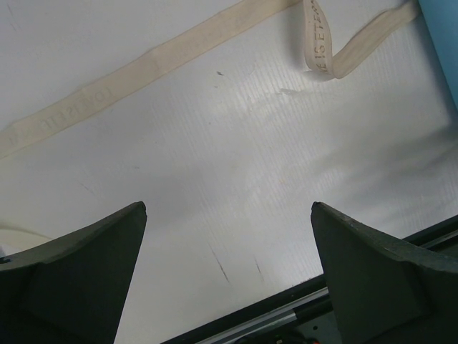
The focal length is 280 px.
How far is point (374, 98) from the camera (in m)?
0.305
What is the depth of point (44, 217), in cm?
29.5
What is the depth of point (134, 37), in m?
0.264
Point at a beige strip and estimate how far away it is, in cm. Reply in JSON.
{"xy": [240, 17], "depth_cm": 27.1}
